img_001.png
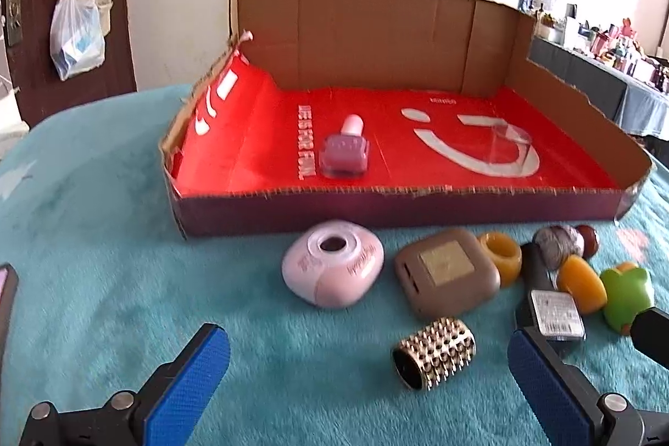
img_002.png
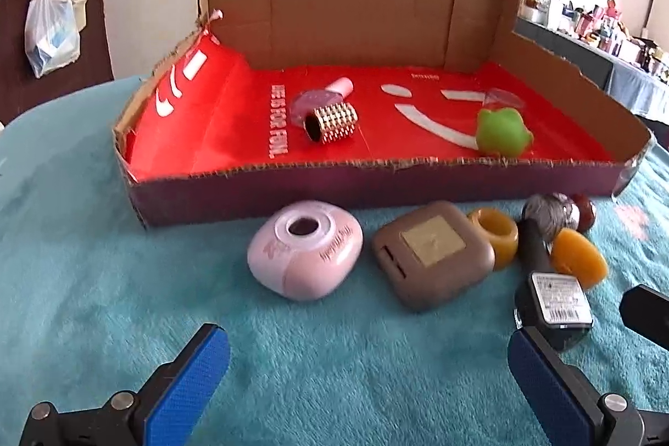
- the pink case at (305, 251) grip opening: 44 millimeters
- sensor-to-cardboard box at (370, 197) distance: 183 millimeters
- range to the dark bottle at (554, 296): 138 millimeters
